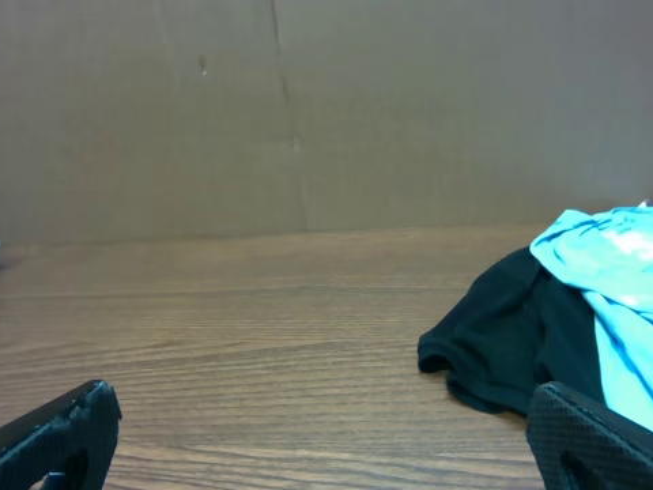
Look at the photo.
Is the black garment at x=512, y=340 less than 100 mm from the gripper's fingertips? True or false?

false

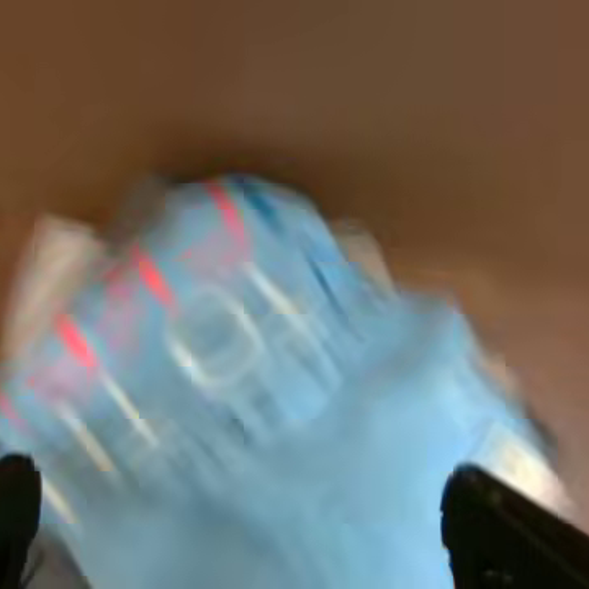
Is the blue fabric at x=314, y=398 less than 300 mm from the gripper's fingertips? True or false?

true

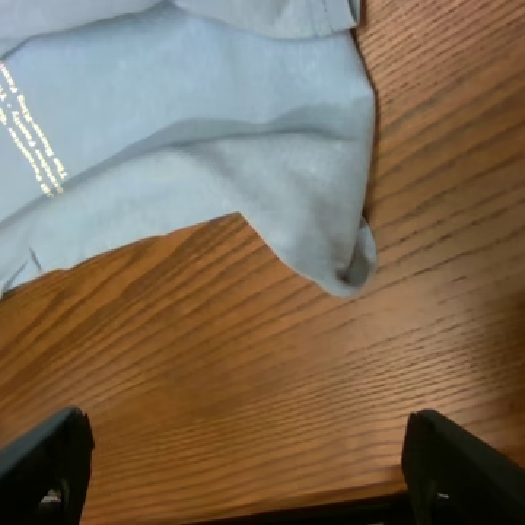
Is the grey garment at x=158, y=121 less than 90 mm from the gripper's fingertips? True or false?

false

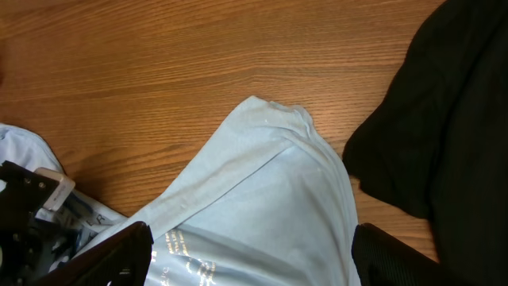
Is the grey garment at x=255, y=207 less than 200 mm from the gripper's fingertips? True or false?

false

